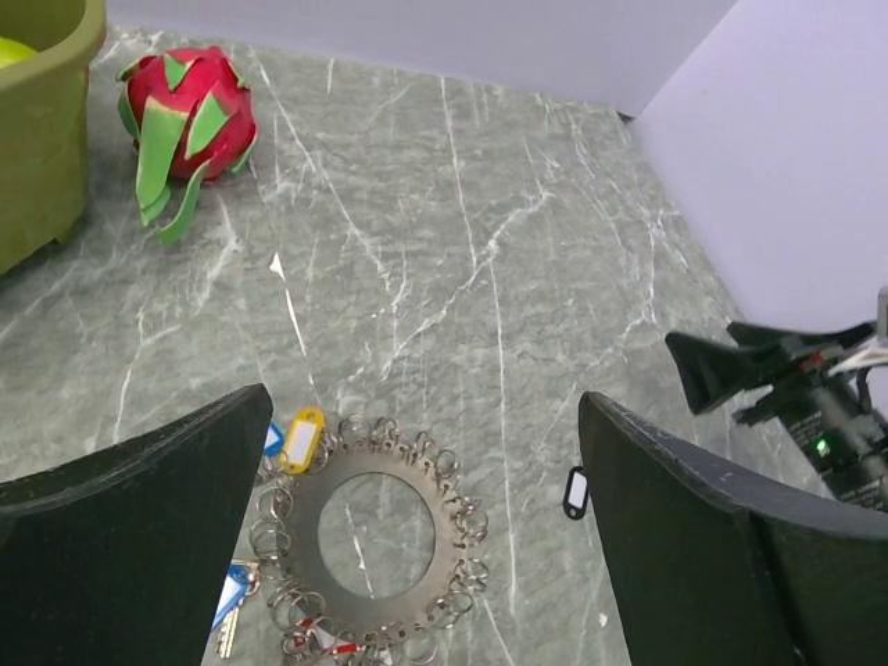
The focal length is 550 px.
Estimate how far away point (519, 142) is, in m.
0.703
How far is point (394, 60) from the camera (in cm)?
66.6
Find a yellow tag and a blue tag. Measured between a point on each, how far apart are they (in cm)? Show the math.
Yellow tag: pixel (301, 439), depth ≈ 38.3 cm
Blue tag: pixel (233, 597), depth ≈ 32.4 cm
Offset in the image plane ≈ 8.9 cm
Depth offset = 38.3 − 32.4 = 5.9 cm
Total distance = √(offset in the image plane² + depth offset²) = √(8.9² + 5.9²) = 10.7 cm
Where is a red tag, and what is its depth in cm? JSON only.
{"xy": [326, 641], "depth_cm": 33.3}
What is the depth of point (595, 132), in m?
0.803
